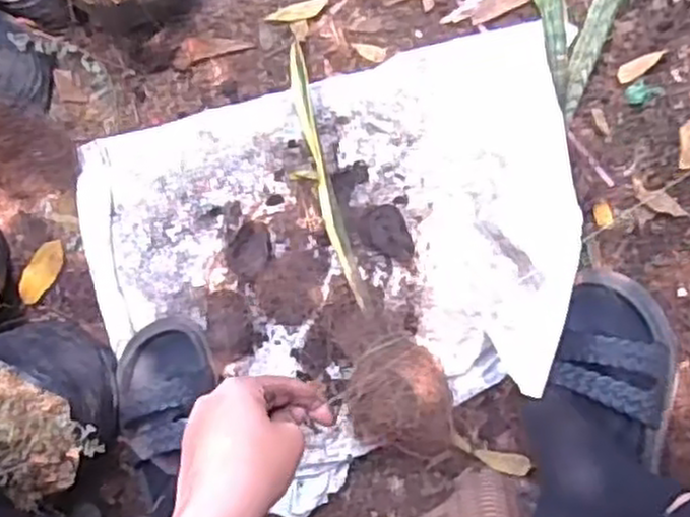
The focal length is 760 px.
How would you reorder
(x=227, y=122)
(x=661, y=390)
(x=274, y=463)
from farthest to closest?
(x=227, y=122) → (x=661, y=390) → (x=274, y=463)

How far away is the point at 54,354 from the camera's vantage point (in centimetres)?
66.7

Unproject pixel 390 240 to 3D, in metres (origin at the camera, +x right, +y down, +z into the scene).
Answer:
(0.045, -0.018, 0.768)

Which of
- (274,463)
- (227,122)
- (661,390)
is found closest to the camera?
(274,463)

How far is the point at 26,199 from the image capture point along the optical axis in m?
0.76

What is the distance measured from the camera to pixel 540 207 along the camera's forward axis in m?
0.65

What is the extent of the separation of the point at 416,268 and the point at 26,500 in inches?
15.98

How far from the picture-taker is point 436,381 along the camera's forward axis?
0.69 meters

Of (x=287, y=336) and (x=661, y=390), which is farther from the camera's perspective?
(x=287, y=336)

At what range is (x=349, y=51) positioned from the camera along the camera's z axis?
0.76m

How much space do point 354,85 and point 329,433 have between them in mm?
344

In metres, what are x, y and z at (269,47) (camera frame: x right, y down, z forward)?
(-0.076, -0.212, 0.760)

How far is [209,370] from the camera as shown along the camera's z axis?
0.74 metres

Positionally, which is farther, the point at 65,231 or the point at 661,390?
the point at 65,231

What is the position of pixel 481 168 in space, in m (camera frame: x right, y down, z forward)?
(0.126, -0.084, 0.721)

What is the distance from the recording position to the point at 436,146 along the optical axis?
2.481 feet

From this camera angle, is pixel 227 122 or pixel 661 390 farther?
pixel 227 122

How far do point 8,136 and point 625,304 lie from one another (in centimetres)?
58.7

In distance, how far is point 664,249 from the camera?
0.71 m

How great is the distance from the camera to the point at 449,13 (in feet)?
2.48

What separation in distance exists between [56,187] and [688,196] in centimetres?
60.5

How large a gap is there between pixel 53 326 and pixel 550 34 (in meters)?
0.55

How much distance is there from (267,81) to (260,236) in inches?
6.21
